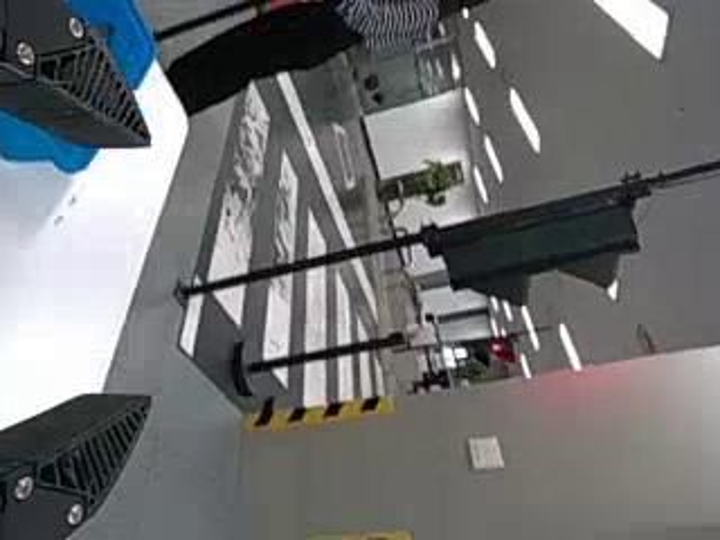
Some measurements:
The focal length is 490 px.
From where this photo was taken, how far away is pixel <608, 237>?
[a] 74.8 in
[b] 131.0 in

[a]

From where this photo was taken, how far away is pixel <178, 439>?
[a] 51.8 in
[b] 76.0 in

[b]

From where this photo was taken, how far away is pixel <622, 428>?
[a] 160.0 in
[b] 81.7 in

[b]

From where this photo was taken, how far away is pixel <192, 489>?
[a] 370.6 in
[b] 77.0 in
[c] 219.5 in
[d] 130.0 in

[b]

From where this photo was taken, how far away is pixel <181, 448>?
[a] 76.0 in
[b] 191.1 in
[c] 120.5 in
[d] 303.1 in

[a]

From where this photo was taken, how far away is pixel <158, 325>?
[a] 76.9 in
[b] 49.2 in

[a]

